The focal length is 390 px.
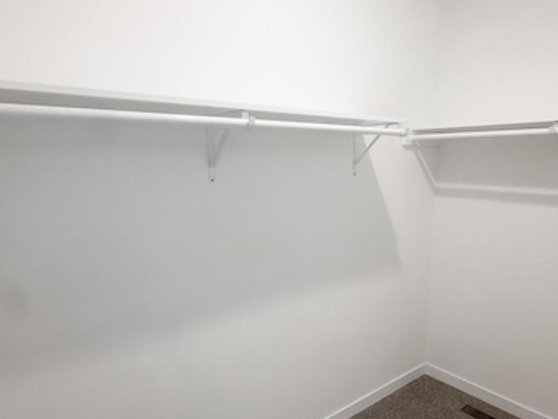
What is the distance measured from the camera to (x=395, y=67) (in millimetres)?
2060

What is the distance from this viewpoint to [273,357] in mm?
1777

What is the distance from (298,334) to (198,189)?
84 cm

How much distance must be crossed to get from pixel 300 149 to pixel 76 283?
3.28 ft

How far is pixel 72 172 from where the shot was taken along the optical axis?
1313 millimetres

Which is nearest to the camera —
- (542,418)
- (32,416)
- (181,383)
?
(32,416)

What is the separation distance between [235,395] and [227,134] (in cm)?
111

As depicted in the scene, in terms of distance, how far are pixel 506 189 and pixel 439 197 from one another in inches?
16.0

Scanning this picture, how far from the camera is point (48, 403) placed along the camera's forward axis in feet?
4.31

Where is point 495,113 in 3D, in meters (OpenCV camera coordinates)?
(1.17, -0.51, 2.01)

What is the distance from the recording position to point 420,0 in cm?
212

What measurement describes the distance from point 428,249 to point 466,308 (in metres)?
0.42

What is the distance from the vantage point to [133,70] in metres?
1.39

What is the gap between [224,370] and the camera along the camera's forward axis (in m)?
1.65

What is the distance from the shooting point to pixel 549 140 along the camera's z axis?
1.77 m

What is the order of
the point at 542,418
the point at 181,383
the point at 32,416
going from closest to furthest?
1. the point at 32,416
2. the point at 181,383
3. the point at 542,418

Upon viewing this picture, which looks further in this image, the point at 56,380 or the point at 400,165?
the point at 400,165

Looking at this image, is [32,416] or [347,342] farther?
[347,342]

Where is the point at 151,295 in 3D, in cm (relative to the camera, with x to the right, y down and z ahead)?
(-45, 32, 147)

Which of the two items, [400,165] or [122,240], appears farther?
[400,165]

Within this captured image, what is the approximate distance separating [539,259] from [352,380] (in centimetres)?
119

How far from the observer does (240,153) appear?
1608mm

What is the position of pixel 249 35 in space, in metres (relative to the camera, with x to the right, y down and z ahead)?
(-0.10, -0.67, 1.60)
